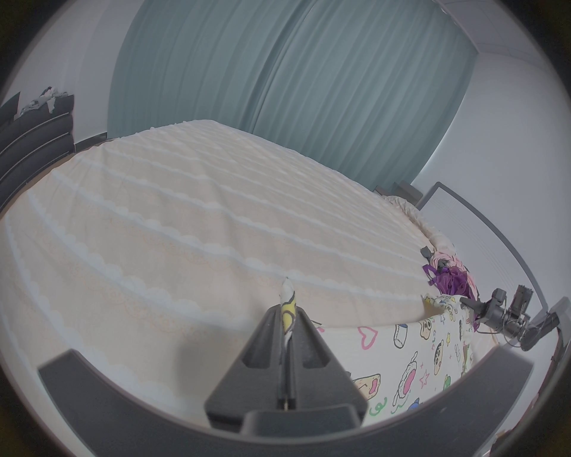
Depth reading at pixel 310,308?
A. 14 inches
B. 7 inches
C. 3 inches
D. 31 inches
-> B
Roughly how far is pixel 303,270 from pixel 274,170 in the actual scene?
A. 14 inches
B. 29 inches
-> A
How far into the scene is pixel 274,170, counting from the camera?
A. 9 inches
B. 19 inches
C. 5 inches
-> B
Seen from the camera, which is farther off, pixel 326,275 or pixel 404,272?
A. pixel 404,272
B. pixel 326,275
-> A
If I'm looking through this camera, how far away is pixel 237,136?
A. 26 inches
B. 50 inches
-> A
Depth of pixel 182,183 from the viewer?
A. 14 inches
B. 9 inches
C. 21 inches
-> B
